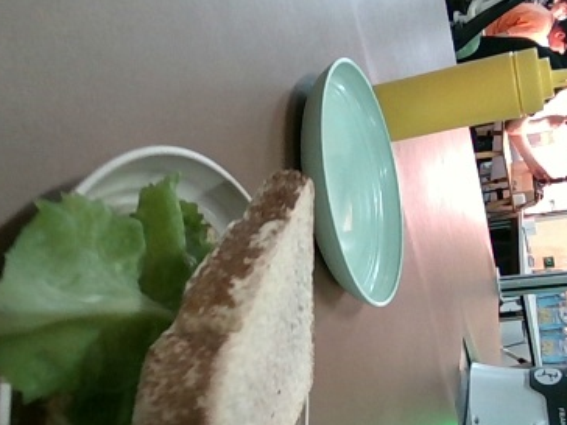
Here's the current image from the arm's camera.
the lettuce @ (75, 288) to the top toast @ (225, 388) straight line - 5 centimeters
closer one (the top toast @ (225, 388), the point at (56, 21)) - the top toast @ (225, 388)
which nearer the point at (0, 229) or the lettuce @ (75, 288) - the lettuce @ (75, 288)
the point at (229, 287) observed depth - 17 centimeters
camera range to the point at (173, 106) - 30 centimeters
the point at (173, 106) / the point at (35, 262) distance - 16 centimeters
depth to the point at (35, 262) - 15 centimeters
larger camera distance the point at (189, 351) or the point at (22, 416) - the point at (22, 416)
